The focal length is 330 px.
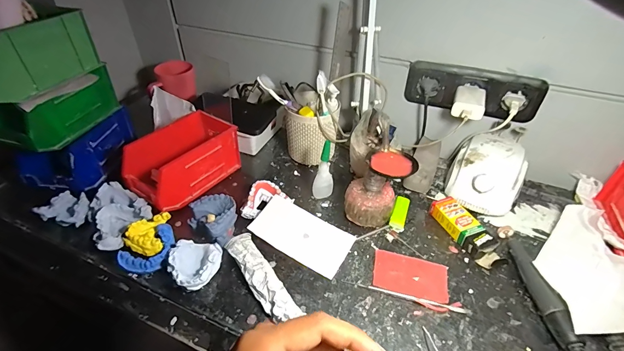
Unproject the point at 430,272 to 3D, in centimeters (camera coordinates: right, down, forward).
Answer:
(16.0, 13.1, 44.2)

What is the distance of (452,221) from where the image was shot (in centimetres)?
48.4

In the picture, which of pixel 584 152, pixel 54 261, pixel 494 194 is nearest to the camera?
pixel 494 194

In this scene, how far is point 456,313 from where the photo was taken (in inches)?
15.82

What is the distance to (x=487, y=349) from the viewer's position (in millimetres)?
369

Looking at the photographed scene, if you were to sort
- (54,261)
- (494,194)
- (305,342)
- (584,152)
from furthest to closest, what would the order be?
(54,261)
(584,152)
(494,194)
(305,342)

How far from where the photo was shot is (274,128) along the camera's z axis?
672mm

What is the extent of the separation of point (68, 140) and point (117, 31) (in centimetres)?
36.4

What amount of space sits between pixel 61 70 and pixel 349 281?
49.6 centimetres

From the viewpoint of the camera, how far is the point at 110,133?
56.4cm

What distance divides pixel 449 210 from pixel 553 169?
26.2 cm

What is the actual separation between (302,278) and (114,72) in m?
0.67

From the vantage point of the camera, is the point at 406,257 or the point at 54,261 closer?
the point at 406,257

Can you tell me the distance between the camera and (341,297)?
0.41m

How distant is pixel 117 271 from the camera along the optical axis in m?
0.44

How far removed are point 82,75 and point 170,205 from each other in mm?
229

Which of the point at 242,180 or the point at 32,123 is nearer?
the point at 32,123

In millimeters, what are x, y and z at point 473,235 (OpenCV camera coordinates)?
(229, 85, 463)

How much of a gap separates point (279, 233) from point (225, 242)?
7.6cm

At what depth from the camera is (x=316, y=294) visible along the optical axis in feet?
1.37

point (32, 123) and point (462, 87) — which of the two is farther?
point (462, 87)

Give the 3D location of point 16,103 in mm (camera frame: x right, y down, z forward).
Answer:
(-376, -92, 416)

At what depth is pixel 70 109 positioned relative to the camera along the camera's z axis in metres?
0.49
